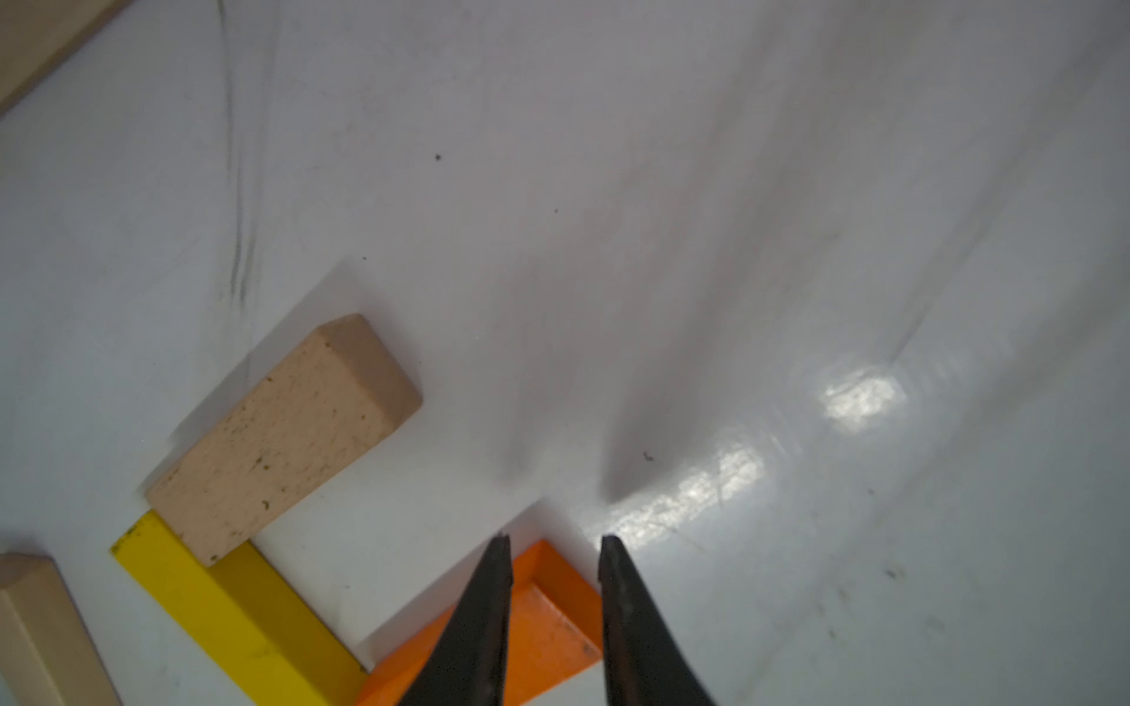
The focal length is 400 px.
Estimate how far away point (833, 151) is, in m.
0.077
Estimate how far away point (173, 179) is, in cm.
10.4
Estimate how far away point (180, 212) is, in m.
0.106
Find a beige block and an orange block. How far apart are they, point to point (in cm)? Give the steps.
Beige block: pixel (335, 398), depth ≈ 9.4 cm
Orange block: pixel (555, 604), depth ≈ 10.2 cm
Difference across the image ≈ 7.3 cm
Depth difference = 10.2 - 9.4 = 0.8 cm
Straight-line distance = √(difference across the image² + depth difference²) = √(7.3² + 0.8²) = 7.3 cm
